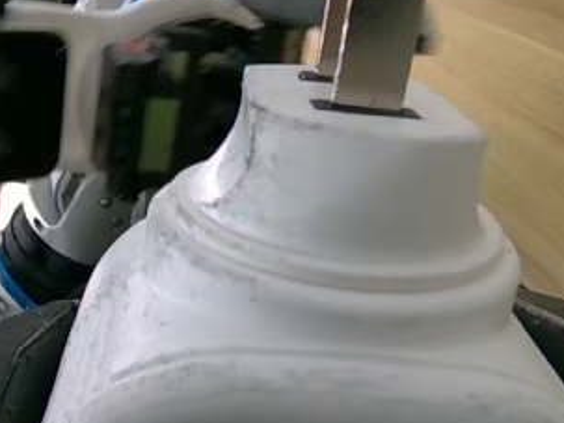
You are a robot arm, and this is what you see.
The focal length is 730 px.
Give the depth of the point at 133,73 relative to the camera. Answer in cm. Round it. around 19 cm
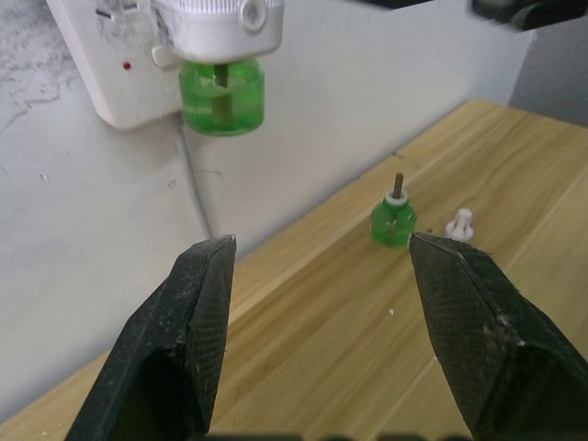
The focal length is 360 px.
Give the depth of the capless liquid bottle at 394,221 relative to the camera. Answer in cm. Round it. around 36 cm
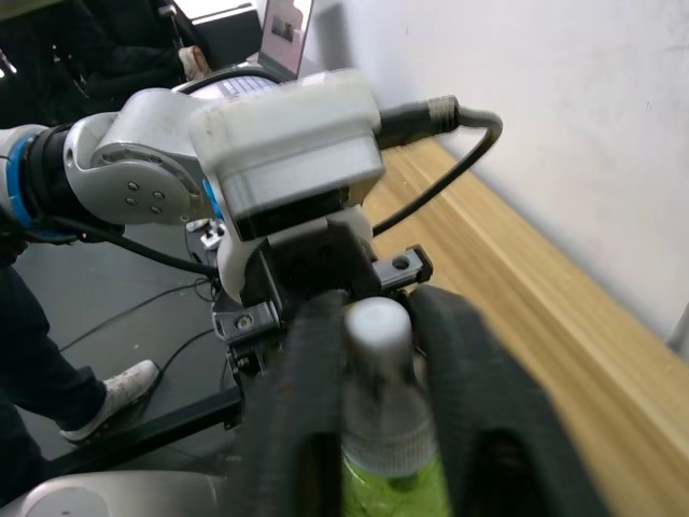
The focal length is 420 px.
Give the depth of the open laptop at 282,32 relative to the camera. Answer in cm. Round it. around 83 cm
